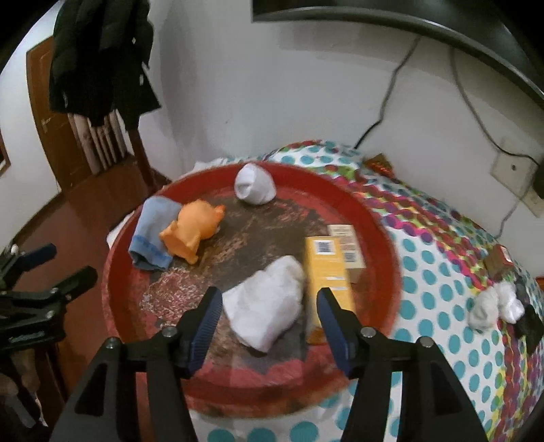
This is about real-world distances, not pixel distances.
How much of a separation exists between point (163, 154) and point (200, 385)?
1.38 metres

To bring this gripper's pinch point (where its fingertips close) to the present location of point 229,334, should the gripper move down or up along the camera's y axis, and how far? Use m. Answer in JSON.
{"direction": "down", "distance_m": 0.056}

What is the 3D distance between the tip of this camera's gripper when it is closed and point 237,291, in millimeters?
58

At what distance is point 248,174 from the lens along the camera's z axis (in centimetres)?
28.5

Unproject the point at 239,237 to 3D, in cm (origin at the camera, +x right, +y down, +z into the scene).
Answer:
(-3.7, 0.3, 26.2)

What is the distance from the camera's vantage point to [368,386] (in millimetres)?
47

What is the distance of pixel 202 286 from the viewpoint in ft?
0.70

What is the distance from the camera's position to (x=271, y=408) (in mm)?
102

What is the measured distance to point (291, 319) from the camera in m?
0.16

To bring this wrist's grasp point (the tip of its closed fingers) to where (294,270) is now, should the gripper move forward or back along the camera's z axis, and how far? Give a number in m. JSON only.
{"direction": "forward", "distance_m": 0.042}

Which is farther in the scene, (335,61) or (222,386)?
(335,61)

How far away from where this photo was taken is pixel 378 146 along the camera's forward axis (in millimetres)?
366

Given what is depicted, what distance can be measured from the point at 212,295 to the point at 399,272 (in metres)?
0.18

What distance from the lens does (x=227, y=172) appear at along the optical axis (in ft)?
1.05

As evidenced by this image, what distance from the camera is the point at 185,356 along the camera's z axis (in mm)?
65

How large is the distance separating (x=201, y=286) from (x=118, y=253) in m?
0.11

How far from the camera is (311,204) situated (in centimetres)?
30.6

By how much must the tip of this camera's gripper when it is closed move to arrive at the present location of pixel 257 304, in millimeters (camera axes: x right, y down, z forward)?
(-9, 16, 23)

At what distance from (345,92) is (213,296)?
0.45 metres

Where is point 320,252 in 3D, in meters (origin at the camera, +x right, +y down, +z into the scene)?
(0.046, 0.015, 0.179)

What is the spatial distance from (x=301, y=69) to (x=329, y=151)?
0.22 meters

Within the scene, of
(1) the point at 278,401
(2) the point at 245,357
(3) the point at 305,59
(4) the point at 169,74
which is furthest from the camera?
(4) the point at 169,74

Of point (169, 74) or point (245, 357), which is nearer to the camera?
point (245, 357)

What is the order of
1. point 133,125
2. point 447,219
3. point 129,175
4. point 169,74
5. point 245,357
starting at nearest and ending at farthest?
point 245,357
point 447,219
point 133,125
point 169,74
point 129,175

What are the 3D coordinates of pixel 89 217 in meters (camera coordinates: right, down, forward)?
(-1.521, -0.152, 1.289)

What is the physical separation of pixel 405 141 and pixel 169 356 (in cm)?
46.1

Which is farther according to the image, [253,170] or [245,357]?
[253,170]
